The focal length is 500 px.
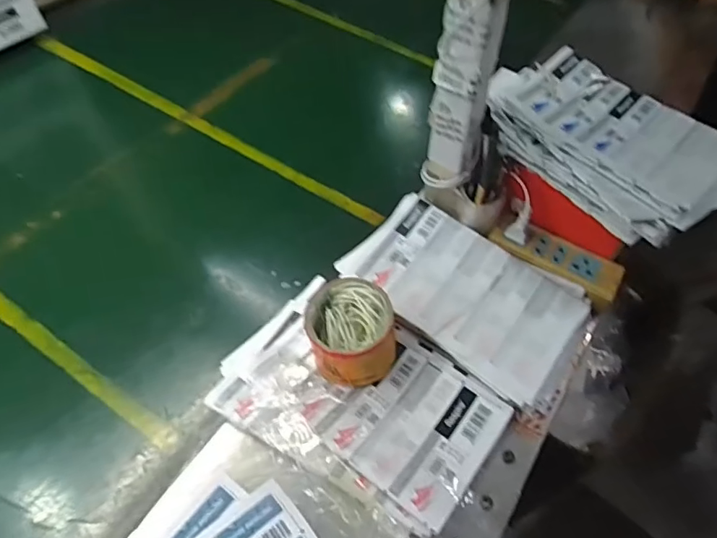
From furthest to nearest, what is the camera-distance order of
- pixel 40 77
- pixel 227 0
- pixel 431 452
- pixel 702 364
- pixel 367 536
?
1. pixel 702 364
2. pixel 227 0
3. pixel 40 77
4. pixel 431 452
5. pixel 367 536

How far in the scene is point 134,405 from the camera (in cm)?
53.6

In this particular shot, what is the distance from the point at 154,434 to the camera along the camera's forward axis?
519mm

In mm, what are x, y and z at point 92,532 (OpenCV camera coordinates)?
(-232, 233, 469)

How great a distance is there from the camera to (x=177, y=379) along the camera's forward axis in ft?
1.819

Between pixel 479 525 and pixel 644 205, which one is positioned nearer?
pixel 479 525

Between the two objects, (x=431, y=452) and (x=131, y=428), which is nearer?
(x=431, y=452)

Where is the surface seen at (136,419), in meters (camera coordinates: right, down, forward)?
(-0.220, 0.150, 0.527)

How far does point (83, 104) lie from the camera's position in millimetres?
1038

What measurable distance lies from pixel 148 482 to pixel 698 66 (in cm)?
98.6

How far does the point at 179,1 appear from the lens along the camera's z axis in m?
1.066

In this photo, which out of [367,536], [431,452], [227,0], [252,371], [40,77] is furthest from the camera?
[227,0]

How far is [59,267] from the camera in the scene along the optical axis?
63.1 cm

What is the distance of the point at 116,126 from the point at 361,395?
839 mm

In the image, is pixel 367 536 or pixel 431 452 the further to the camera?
pixel 431 452

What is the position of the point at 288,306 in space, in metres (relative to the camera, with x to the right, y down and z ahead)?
(-0.075, 0.042, 0.562)

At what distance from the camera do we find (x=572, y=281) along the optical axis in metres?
0.547

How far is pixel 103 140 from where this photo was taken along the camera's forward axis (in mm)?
1046

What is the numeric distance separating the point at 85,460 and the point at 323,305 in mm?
265

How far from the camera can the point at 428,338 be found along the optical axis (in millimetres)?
516

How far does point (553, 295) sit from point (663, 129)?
0.778ft

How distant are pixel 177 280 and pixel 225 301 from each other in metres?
0.067

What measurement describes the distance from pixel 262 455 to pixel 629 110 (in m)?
0.555
